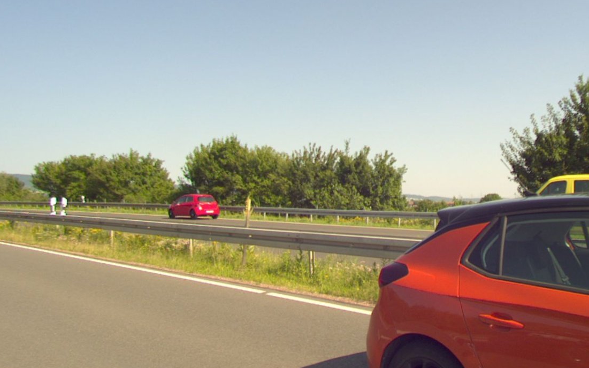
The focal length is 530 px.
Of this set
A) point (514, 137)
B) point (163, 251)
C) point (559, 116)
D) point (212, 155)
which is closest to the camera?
point (163, 251)

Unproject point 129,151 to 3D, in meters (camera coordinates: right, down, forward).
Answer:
(-16.71, -3.32, 57.47)

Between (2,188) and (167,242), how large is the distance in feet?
246

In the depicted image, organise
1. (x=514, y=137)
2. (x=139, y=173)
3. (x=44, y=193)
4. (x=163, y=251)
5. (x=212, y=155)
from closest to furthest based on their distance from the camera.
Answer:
(x=163, y=251)
(x=514, y=137)
(x=212, y=155)
(x=139, y=173)
(x=44, y=193)

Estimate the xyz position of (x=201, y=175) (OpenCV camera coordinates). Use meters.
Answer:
(-7.10, -0.69, 43.12)

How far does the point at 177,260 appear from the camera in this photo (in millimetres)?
12344

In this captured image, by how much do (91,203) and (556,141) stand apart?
50.3m

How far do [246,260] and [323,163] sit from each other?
2835 cm

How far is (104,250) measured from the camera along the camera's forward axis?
563 inches

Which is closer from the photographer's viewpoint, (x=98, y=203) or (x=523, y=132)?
(x=523, y=132)

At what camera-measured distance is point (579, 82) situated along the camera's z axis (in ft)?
75.8

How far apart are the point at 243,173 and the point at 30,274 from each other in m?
30.5

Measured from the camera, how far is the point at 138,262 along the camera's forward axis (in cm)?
1214

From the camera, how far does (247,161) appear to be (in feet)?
136

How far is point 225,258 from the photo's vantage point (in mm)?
11809

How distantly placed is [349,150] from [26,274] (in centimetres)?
2640

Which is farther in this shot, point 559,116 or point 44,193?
point 44,193

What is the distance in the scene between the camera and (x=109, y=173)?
56650mm

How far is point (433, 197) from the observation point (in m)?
3.80

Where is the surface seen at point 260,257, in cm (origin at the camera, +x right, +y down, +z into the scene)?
(-73, 161, 1216)

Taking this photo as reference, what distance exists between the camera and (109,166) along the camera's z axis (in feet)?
188

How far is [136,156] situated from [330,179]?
28.2 metres

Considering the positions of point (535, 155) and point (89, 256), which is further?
point (535, 155)
